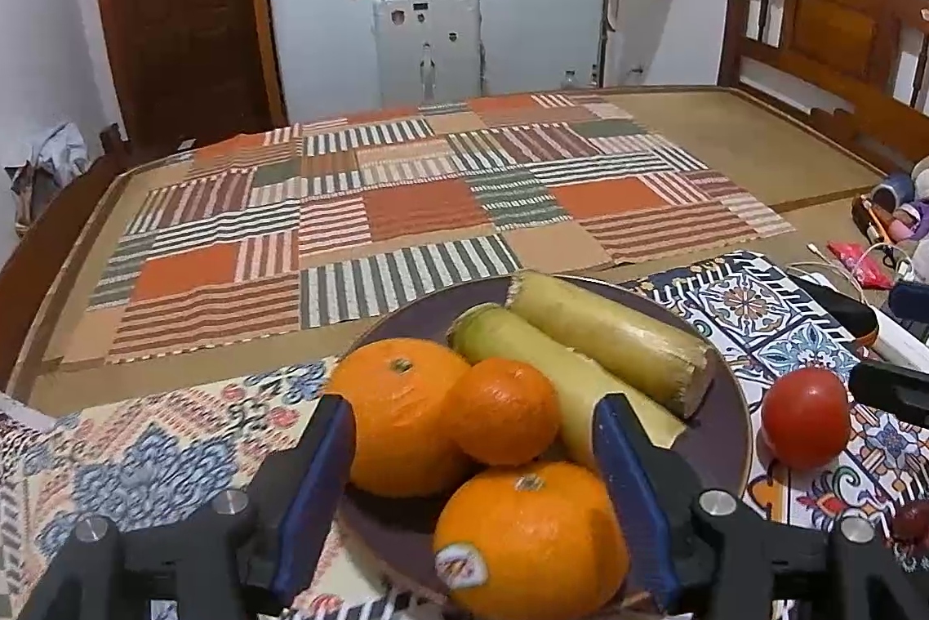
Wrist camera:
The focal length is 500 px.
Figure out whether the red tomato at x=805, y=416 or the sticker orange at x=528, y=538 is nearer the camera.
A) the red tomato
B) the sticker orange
B)
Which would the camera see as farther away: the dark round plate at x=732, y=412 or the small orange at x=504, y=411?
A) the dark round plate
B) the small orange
A)
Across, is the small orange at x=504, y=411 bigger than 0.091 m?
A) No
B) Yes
A)
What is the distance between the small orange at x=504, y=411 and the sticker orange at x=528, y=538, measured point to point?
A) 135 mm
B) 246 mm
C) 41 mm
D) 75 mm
C)
